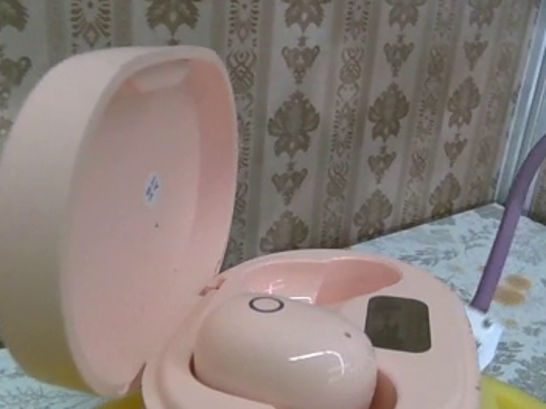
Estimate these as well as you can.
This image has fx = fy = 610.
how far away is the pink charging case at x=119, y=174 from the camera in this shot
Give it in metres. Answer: 0.077 metres
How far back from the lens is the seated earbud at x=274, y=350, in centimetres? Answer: 6.4 centimetres
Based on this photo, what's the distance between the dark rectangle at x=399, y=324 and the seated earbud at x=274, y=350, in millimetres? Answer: 22 millimetres
